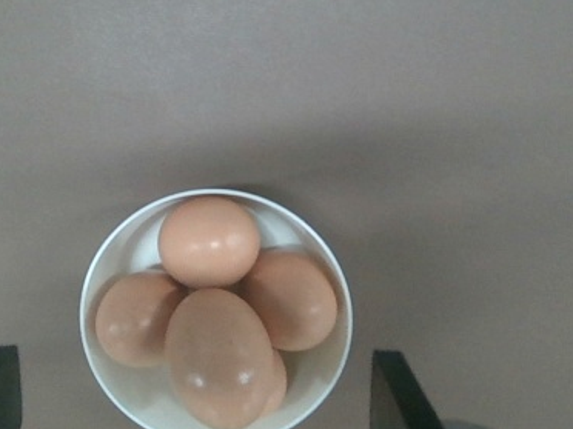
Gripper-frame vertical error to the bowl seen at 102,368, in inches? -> down 2.0 inches
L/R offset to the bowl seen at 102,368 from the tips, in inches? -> left 2.0 inches
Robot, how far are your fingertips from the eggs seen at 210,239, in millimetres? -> 92 millimetres
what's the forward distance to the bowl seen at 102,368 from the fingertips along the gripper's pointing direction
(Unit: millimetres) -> 97 millimetres
